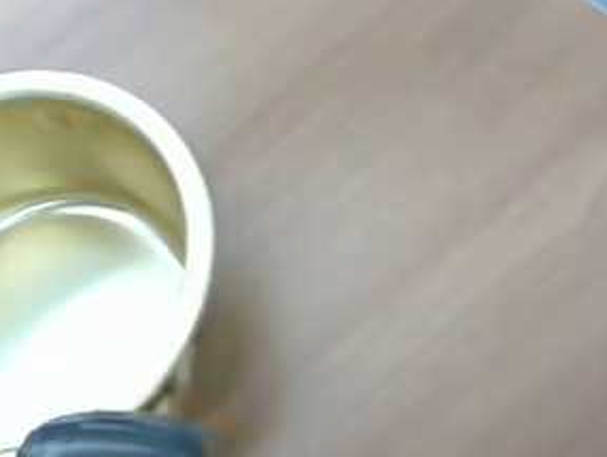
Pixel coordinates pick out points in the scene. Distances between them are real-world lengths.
Estimate the distance that separates point (561, 413) and point (43, 160). A rough figure will do.
Roughly 9in in a straight line.

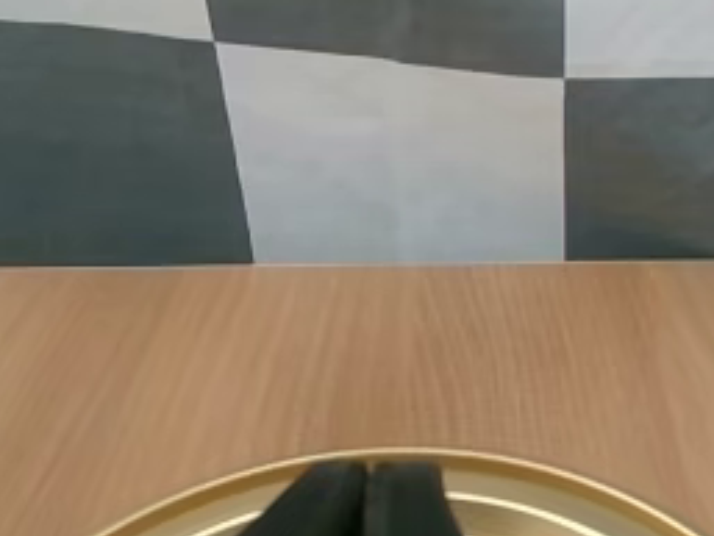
Estimate the distance that separates point (459, 95) and point (48, 345). A rough figure will do.
Roughly 8in in a straight line.

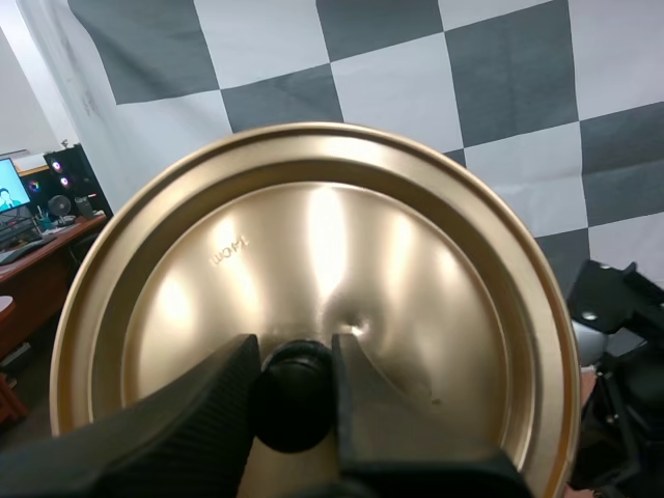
Estimate the distance that separates point (82, 204) and point (335, 201). A rough figure will do.
Roughly 168in in a straight line.

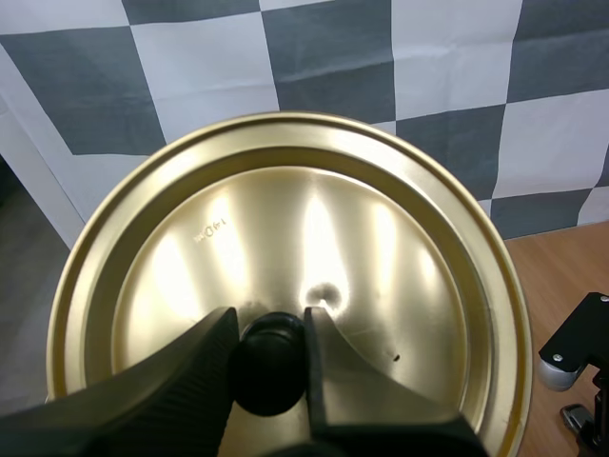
Estimate the distance that separates point (36, 281) and the lid at pixel (314, 239). A rough figure will do.
Roughly 80in in a straight line.

